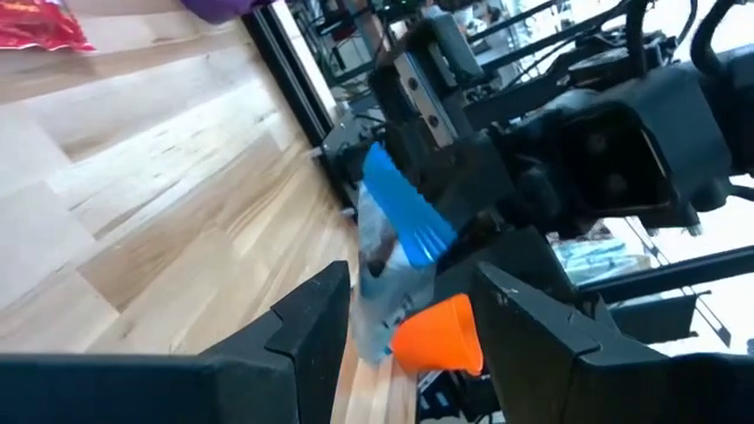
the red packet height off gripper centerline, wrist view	Up: 88 mm.
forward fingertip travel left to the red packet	169 mm.
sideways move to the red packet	Left: 227 mm.
